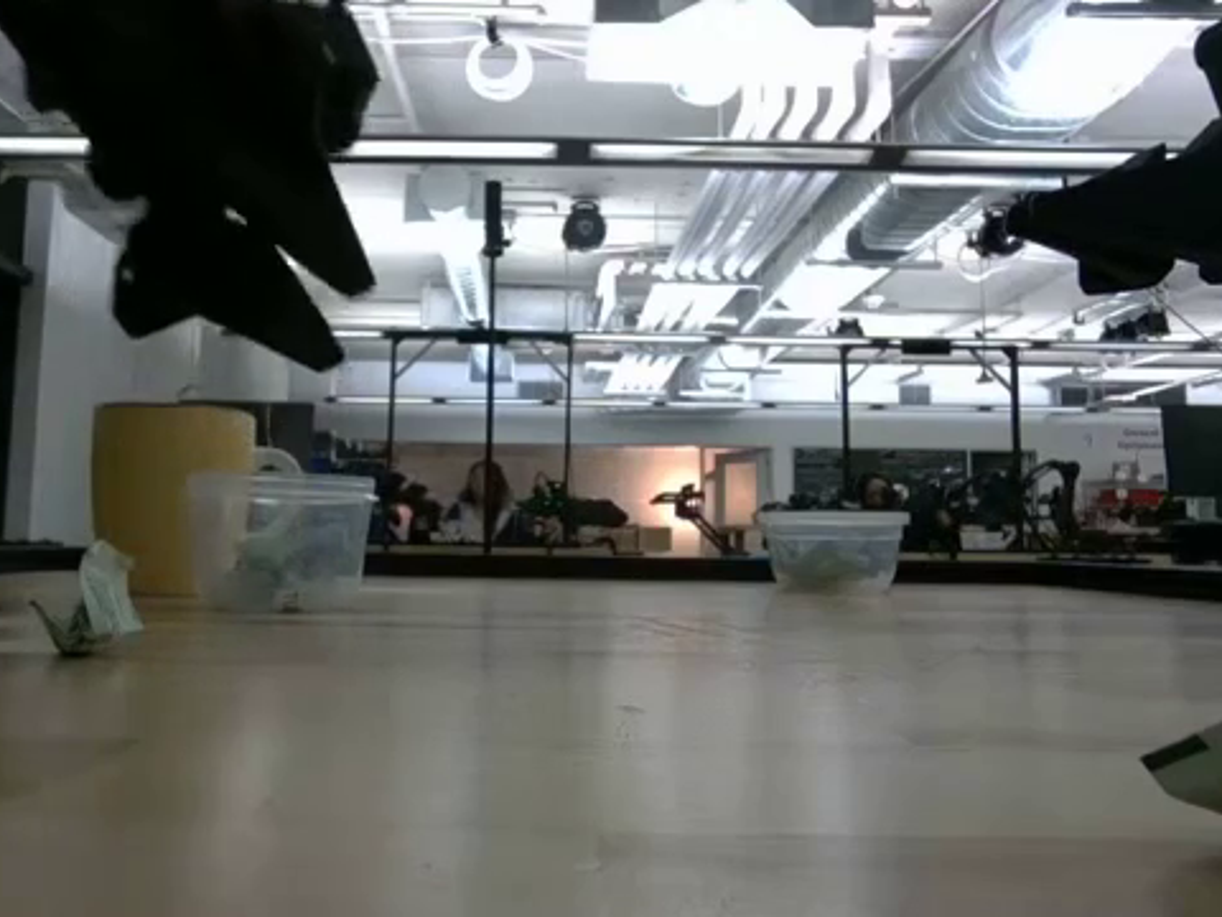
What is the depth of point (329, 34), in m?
0.315
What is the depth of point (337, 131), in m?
0.348
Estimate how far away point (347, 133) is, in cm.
35.3
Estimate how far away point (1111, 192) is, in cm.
34.1
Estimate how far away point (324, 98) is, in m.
0.330
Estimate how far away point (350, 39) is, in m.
0.318
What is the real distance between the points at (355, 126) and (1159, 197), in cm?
33.1
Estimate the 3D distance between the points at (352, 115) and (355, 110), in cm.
0.2
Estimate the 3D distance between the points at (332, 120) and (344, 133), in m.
0.010
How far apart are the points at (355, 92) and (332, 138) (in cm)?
2.5
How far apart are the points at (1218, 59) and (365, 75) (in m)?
0.369
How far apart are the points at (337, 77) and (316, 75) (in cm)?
6.1
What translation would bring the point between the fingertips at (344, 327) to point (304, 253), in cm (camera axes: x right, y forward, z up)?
-0.7, -2.7, 1.9
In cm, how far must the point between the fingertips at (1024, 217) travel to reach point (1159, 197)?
4.7
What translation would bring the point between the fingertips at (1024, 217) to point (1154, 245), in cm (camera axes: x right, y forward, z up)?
3.8, -2.6, -1.9
